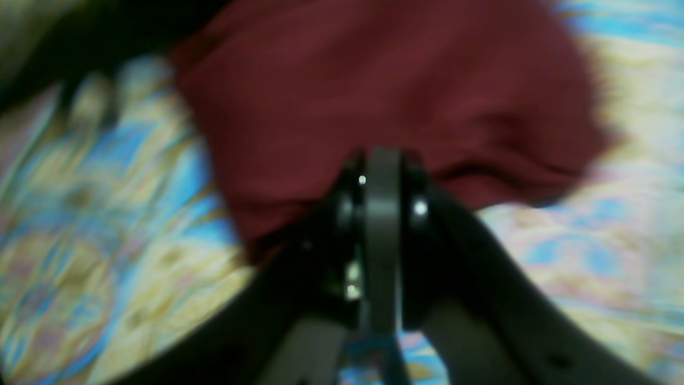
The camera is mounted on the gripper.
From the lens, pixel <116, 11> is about 11.0 inches away.
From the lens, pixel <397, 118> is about 8.2 inches away.
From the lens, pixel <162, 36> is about 10.7 inches away.
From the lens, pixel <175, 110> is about 10.1 inches away.
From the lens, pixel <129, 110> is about 10.2 inches away.
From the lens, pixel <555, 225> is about 8.6 inches away.
